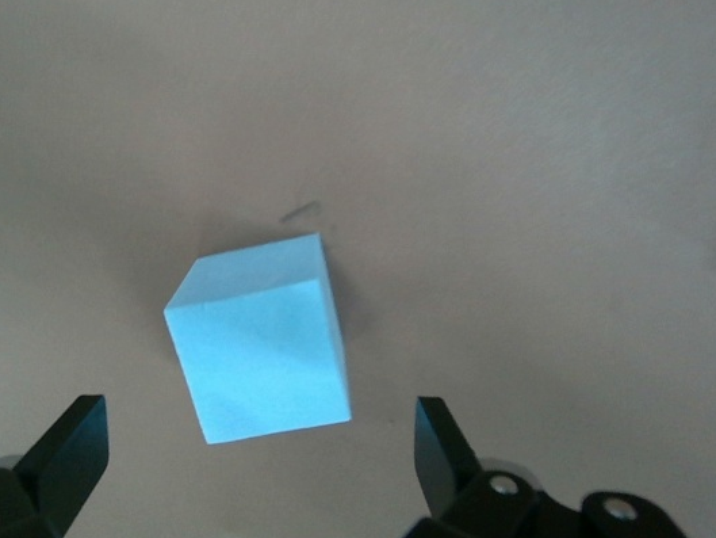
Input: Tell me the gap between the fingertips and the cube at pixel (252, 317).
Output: 3.9 cm.
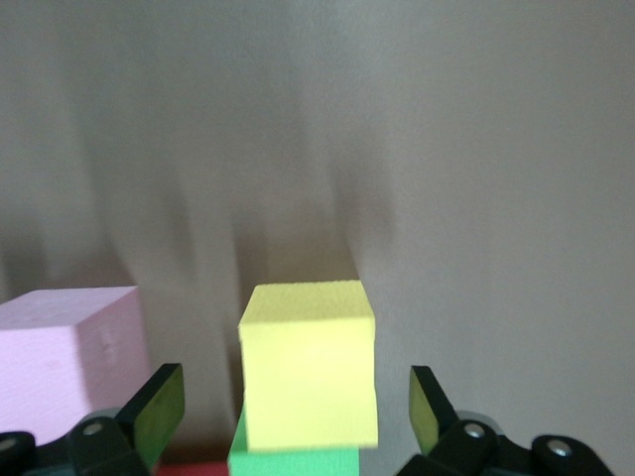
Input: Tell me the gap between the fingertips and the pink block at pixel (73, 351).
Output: 9.5 cm.
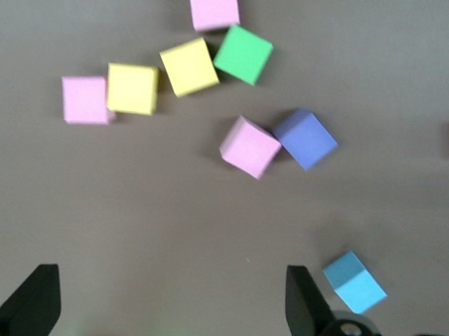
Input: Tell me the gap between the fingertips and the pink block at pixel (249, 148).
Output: 39.7 cm.
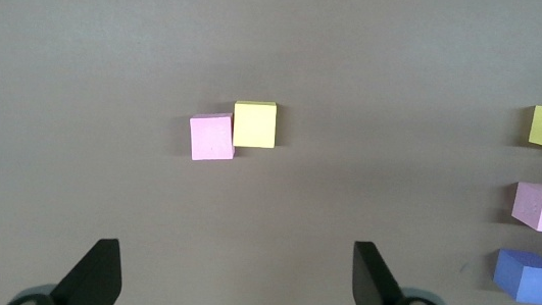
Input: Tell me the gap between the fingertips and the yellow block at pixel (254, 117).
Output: 41.3 cm.
